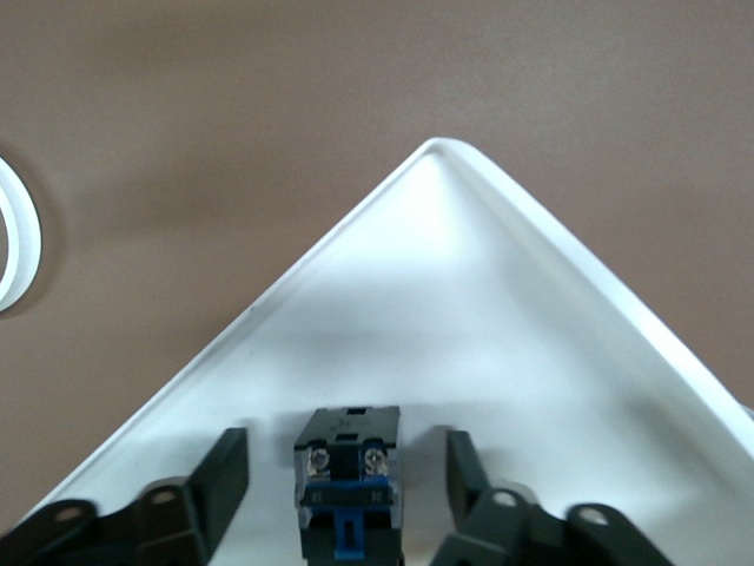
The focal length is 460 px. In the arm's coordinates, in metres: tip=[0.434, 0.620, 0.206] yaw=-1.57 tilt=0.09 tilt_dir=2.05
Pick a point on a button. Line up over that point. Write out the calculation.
Button: at (348, 488)
Spot straight below the gripper: (349, 450)
Error right in the picture ≈ 0.004 m
Error up in the picture ≈ 0.009 m (measured parallel to the ground, though from here the point appears below the landing spot)
Picture right, in the arm's axes = (cos(yaw), sin(yaw)) = (cos(-1.57), sin(-1.57)) = (0.001, -1.000)
Picture up, in the arm's axes = (-sin(yaw), cos(yaw)) = (1.000, 0.001)
Move = error right × picture right + error up × picture up = 0.004 × (0.001, -1.000) + 0.009 × (1.000, 0.001) = (0.009, -0.004) m
Target = tip + move = (0.434, 0.620) + (0.009, -0.004) = (0.443, 0.616) m
Length of the move = √(0.009² + (-0.004)²) = 0.010 m
Lined up before the move (within 0.02 m)? 0.010 < 0.02, so yes
